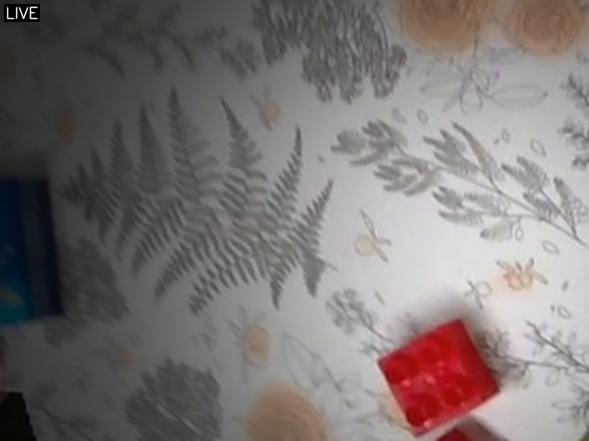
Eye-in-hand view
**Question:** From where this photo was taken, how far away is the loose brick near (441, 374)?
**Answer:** Roughly 30.0 cm from the viewpoint.

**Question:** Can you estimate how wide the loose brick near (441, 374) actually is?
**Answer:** roughly 3.4 cm

